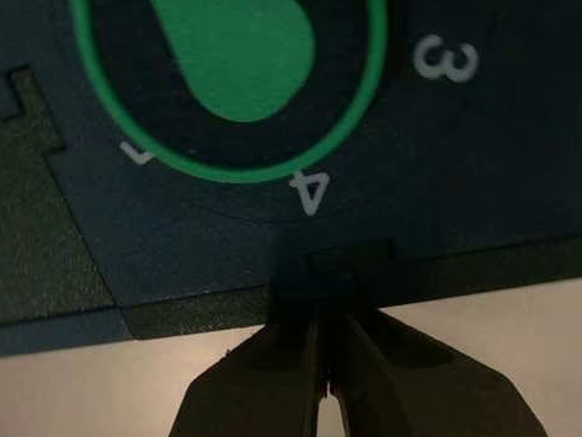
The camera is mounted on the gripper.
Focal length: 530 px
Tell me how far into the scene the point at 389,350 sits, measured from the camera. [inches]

Roughly 3.8 inches

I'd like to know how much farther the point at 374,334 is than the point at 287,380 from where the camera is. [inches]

Roughly 0.8 inches

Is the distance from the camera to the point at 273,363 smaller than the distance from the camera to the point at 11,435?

Yes

